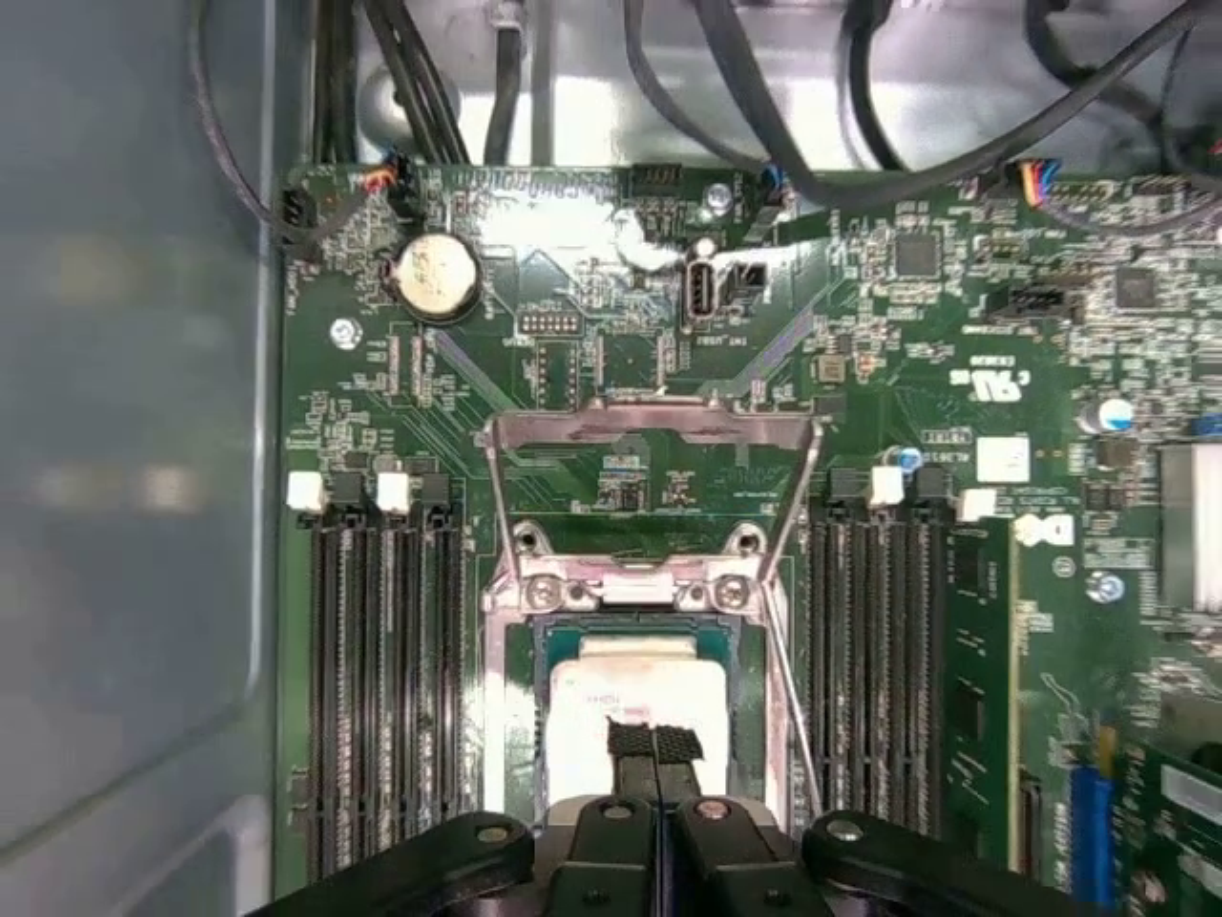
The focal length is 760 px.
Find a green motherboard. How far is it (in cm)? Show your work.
Location: (646, 344)
Opposite edges: (283, 530), (1161, 530)
Apparent size = 1161 - 283 = 878 px
True size ≈ 22.5 cm
Depth = focal length · true size / apparent size = 760 · 22.5 / 878 = 19.5 cm
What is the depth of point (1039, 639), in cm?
19.3
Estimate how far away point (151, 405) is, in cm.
14.0
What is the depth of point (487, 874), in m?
0.096
